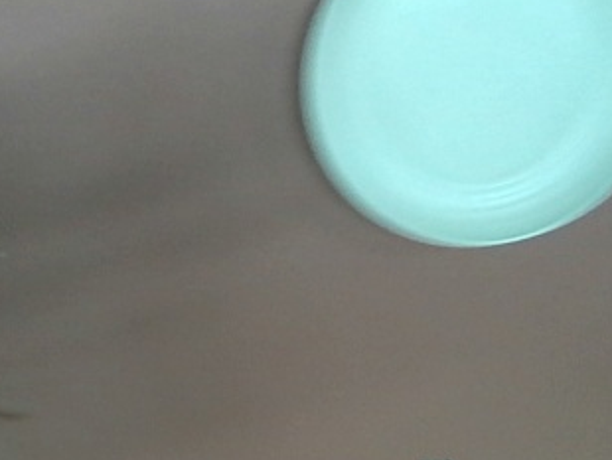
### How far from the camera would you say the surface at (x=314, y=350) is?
About 575 mm from the camera.

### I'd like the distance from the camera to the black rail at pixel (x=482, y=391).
I don't see any black rail in this image.

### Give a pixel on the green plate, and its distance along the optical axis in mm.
(x=498, y=60), 496 mm

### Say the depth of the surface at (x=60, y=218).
I'd say 527 mm.

